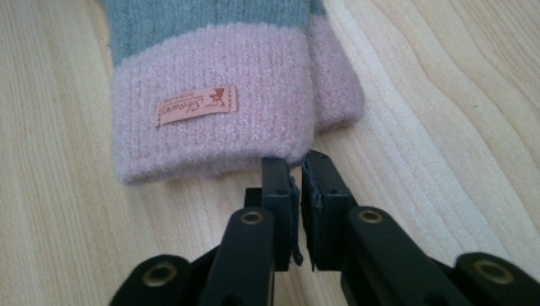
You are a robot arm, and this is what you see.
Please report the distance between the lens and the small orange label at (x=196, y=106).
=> 109 mm.
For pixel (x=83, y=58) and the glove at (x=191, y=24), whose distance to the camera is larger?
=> Pixel (x=83, y=58).
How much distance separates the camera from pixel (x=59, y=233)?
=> 130 mm.
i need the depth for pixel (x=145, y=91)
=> 116 mm.
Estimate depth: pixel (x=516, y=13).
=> 130 mm.
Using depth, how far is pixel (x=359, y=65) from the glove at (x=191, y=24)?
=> 80 mm.
